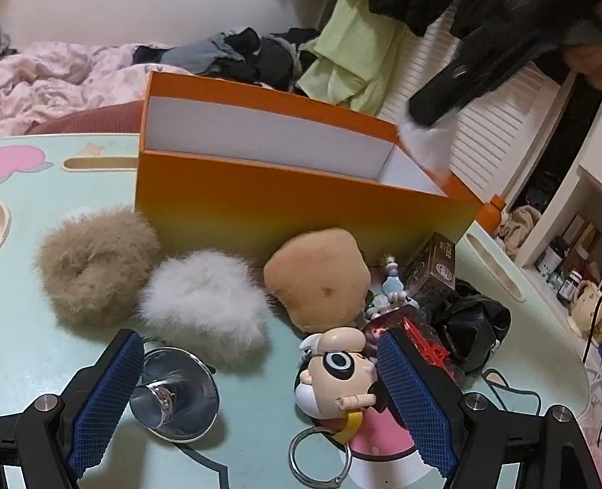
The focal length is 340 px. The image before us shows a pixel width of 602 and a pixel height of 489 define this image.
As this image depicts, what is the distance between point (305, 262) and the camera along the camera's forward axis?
16.5 cm

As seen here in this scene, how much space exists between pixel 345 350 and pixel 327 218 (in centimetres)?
7.4

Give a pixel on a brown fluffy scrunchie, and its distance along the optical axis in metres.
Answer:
[93,264], 0.115 metres

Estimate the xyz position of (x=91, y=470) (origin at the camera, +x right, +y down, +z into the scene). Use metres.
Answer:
(-0.070, 0.081, 0.080)

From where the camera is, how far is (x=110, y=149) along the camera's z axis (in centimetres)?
22.5

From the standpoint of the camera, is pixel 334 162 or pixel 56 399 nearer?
pixel 56 399

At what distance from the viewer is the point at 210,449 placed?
107 millimetres

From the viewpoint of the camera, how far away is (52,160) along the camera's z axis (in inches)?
7.49

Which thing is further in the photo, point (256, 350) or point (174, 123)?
point (174, 123)

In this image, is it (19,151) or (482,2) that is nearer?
(19,151)

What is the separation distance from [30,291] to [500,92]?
1024mm

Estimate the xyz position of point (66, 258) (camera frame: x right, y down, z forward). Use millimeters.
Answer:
(-93, 6, 110)

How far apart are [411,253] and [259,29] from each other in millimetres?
1425

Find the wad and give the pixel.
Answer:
(424, 144)

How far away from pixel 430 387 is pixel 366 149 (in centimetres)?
25.9

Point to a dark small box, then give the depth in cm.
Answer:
(433, 264), 19.5 cm

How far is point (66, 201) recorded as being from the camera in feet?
0.55

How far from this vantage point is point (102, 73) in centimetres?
73.2

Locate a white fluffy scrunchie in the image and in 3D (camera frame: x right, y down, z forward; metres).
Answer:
[202, 302], at (-0.038, 0.023, 0.126)

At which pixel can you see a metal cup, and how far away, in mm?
[174,397], 101 mm

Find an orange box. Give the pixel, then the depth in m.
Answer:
(299, 204), 0.164 m

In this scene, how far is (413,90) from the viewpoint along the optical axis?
0.98m

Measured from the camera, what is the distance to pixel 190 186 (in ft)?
0.44
